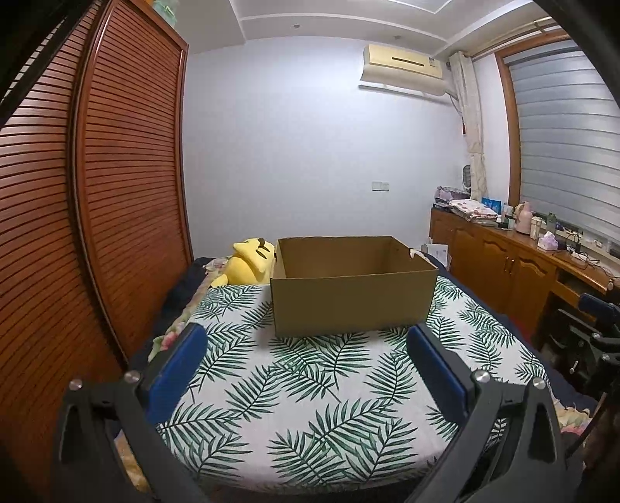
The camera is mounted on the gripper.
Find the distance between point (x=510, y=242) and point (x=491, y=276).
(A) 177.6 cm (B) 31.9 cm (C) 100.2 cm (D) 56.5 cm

B

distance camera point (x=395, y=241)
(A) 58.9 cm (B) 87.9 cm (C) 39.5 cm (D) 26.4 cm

A

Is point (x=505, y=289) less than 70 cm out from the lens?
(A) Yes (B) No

B

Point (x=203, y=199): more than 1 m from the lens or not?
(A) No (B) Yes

B

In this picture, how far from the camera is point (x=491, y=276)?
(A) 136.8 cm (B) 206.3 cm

A

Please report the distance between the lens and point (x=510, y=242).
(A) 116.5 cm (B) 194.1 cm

A

